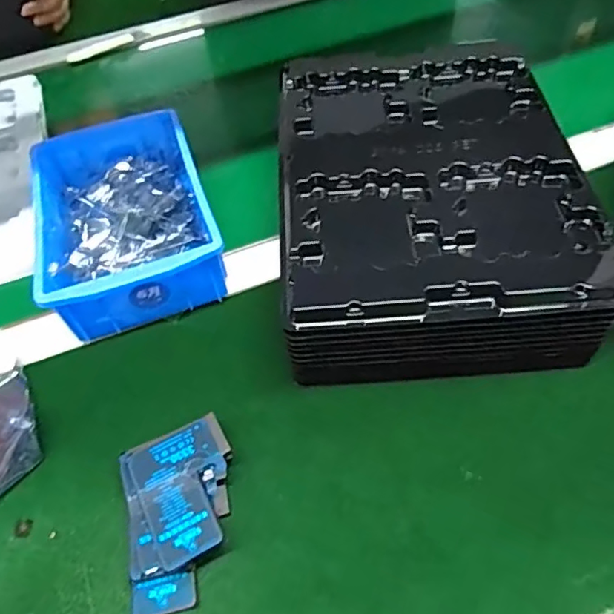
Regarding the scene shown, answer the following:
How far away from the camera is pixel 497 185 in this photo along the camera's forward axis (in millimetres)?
401

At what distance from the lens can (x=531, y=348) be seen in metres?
0.359

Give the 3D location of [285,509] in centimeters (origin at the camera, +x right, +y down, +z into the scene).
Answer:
(-1.3, 12.4, 33.3)

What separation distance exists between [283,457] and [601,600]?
0.630 ft

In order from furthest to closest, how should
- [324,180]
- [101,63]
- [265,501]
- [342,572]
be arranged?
[101,63], [324,180], [265,501], [342,572]

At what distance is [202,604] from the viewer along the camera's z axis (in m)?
0.304

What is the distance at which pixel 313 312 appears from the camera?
325 mm

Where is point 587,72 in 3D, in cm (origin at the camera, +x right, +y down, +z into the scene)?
(31.3, -26.2, 60.3)

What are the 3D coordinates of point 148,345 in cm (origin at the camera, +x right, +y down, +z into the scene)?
(-12.0, 2.9, 41.1)

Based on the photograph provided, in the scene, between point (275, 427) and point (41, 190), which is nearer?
point (275, 427)

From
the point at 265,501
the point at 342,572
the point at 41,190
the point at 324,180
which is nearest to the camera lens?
the point at 342,572

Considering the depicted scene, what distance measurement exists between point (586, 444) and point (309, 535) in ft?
0.595

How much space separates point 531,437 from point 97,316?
30.8 cm

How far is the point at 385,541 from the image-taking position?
31.4 cm

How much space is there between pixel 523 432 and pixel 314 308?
15.8 centimetres

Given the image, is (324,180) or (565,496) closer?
(565,496)

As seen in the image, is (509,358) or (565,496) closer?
(565,496)

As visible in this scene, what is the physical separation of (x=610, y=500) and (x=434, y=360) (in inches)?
5.11

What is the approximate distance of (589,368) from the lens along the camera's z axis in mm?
372

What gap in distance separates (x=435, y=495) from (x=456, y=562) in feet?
0.126

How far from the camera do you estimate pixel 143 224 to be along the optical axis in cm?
43.9

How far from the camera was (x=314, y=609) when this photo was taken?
0.974 feet

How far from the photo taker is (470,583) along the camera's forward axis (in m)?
0.298
